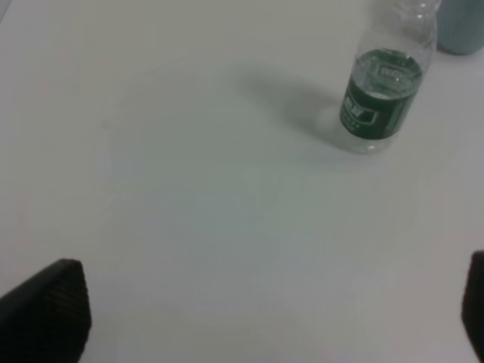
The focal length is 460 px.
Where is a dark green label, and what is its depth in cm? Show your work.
Location: (386, 81)
Opposite edges: (349, 84), (410, 105)
Size in pixels = √((410 - 349)² + (105 - 84)²) = 65 px
Real size ≈ 5.0 cm
Depth = focal length · real size / size in pixels = 460 · 5.0 / 65 = 35.4 cm
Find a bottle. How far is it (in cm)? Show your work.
Location: (397, 47)
Opposite edges: (355, 61), (420, 84)
Size in pixels = √((420 - 355)² + (84 - 61)²) = 69 px
Real size ≈ 5.1 cm
Depth = focal length · real size / size in pixels = 460 · 5.1 / 69 = 34.0 cm
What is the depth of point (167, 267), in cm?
34.6
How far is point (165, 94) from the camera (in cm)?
46.1
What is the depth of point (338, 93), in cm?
46.9
